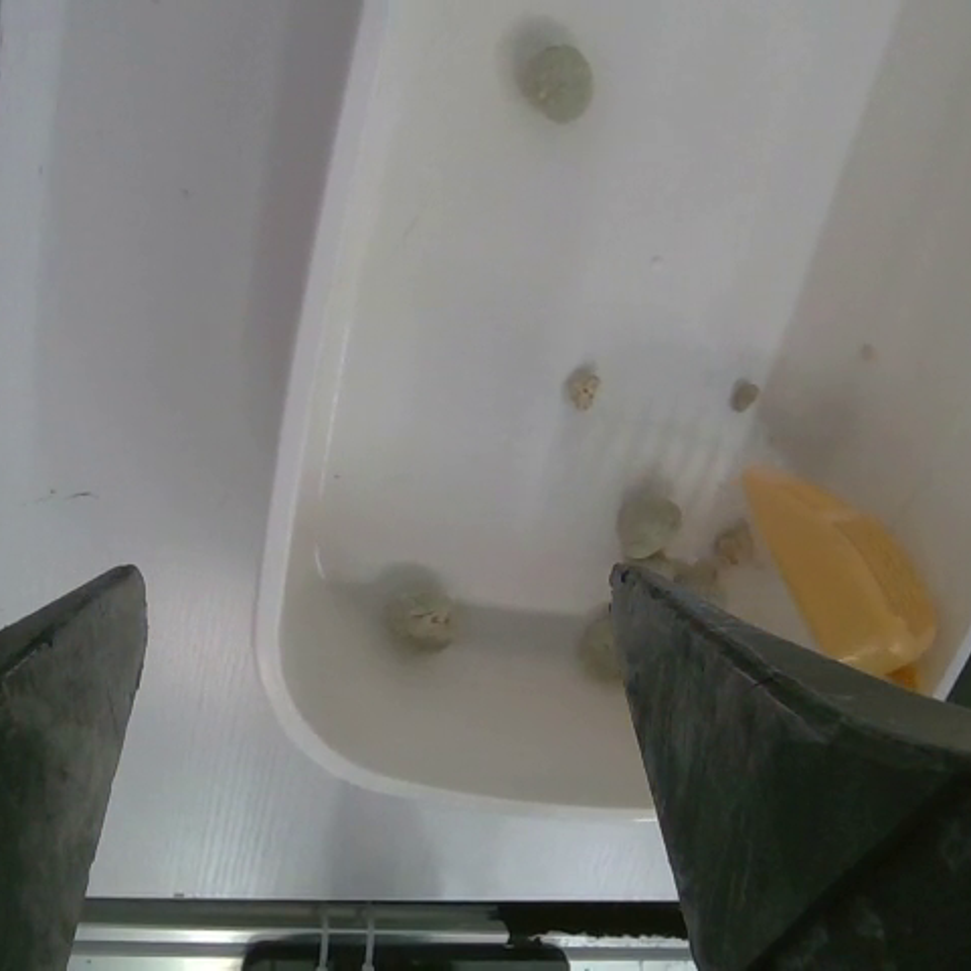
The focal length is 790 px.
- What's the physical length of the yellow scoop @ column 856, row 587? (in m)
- Approximately 0.093m.
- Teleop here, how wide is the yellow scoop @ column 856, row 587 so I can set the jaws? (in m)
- Approximately 0.052m.
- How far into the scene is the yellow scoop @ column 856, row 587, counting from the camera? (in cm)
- Approximately 33.2cm.
